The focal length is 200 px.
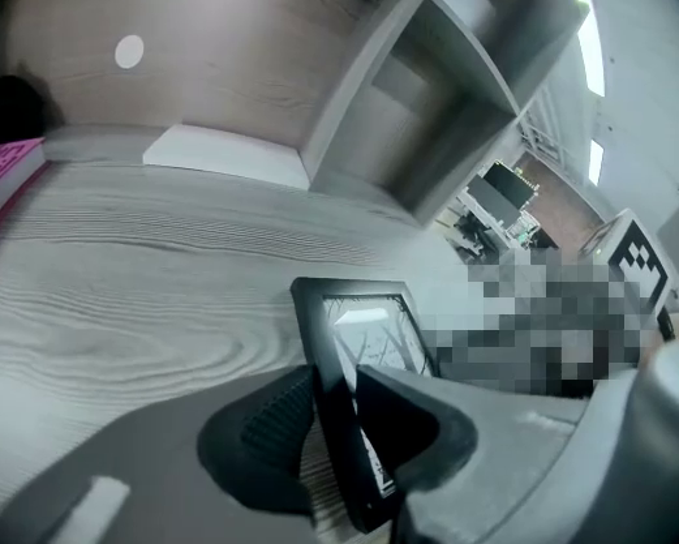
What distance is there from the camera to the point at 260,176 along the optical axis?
0.675 feet

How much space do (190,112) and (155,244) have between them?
0.823 ft

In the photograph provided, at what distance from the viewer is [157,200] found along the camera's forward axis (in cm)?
12.2

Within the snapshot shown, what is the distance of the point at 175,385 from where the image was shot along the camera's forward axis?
0.228ft

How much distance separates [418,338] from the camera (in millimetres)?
157

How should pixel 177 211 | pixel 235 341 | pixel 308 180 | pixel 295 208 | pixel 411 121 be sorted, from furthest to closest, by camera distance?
pixel 411 121 > pixel 308 180 > pixel 295 208 > pixel 177 211 > pixel 235 341

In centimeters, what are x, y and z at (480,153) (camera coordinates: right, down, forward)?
(25.0, -20.7, 27.3)

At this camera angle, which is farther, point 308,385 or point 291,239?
point 291,239

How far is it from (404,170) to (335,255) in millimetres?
333

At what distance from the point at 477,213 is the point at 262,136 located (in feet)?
7.78

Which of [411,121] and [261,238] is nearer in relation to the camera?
[261,238]

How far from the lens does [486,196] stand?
1.82m

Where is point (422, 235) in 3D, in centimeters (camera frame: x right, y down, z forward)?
(15.3, -6.6, 34.2)

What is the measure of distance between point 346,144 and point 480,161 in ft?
0.80

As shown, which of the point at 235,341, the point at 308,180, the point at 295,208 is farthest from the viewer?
the point at 308,180

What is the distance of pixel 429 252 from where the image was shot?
0.31 metres

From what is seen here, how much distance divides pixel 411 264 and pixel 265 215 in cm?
18.4

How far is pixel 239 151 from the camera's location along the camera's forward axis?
0.22 m

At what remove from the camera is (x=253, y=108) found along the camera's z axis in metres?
0.23

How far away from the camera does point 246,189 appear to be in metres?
0.18

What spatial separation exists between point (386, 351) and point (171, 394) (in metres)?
0.14

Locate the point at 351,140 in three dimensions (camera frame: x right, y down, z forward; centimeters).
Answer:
(2.3, -23.7, 31.3)
